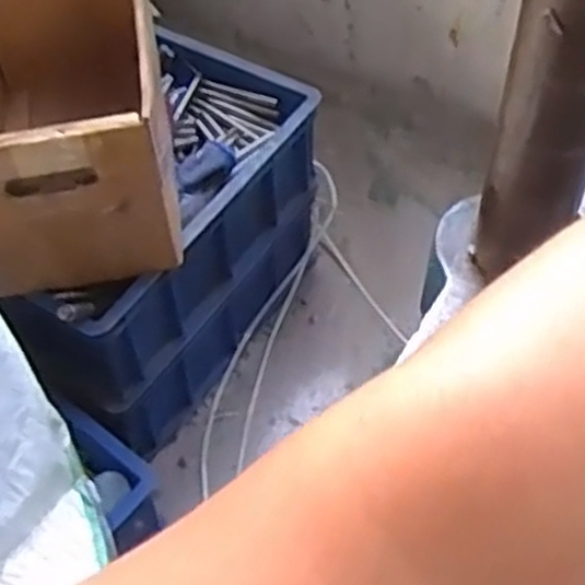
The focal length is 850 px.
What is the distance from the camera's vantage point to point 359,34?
4.377 feet

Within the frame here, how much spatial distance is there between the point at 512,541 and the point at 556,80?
0.32 meters

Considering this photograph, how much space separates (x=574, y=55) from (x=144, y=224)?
0.44 meters

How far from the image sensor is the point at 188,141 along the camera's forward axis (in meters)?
1.03

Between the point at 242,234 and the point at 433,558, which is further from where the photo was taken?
the point at 242,234

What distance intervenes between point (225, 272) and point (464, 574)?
0.77m

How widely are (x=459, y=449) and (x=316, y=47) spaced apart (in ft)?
4.11

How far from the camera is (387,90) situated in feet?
4.45

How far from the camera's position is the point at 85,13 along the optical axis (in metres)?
0.91

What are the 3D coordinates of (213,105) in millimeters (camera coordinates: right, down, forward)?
(-99, -235, 1042)

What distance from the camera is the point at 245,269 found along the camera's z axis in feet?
3.36

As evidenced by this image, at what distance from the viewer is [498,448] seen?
226mm

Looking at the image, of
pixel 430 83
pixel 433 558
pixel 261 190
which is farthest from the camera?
pixel 430 83

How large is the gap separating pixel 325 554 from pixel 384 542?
1.5 centimetres

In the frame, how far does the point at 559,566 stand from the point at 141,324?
2.180 feet

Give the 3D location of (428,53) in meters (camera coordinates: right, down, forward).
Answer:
(0.207, -0.369, 1.286)

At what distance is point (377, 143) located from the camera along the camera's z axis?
131.5 centimetres

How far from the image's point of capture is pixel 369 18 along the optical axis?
130.7cm

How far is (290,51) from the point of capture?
56.38 inches

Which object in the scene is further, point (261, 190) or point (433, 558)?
point (261, 190)

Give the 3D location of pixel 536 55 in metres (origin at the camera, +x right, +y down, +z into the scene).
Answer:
(0.136, -0.133, 0.472)

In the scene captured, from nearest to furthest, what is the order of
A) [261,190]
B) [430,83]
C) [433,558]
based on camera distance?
1. [433,558]
2. [261,190]
3. [430,83]
